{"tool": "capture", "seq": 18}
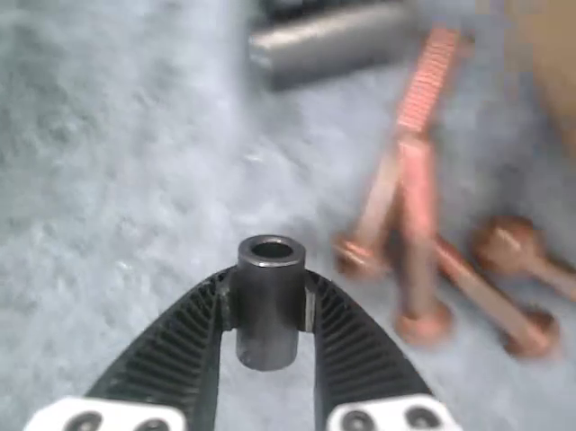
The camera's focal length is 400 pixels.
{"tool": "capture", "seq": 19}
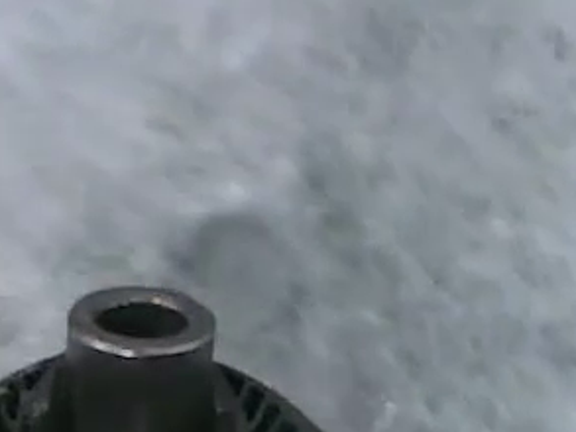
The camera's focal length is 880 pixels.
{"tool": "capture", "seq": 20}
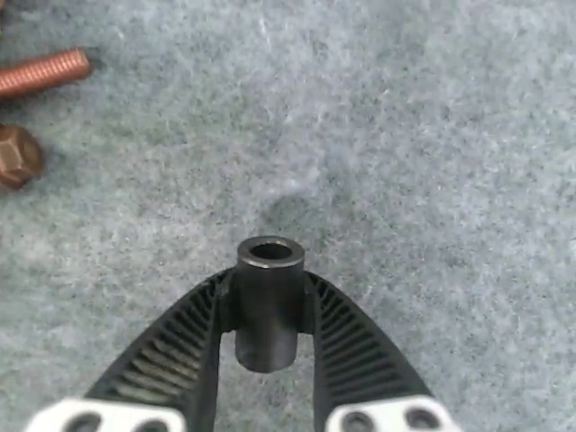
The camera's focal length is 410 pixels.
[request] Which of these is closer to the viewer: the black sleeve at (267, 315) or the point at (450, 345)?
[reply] The black sleeve at (267, 315).
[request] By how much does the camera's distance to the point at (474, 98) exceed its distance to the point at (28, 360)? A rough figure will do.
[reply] 25 mm.
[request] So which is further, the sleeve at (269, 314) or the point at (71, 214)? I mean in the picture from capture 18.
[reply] The point at (71, 214).
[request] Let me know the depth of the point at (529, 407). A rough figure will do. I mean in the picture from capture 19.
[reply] 165 mm.
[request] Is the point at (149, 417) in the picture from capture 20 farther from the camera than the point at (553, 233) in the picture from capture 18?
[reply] No.
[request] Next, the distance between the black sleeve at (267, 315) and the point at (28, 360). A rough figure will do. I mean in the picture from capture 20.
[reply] 83 mm.
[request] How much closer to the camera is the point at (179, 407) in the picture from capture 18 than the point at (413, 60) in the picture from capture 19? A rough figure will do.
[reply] 88 mm.
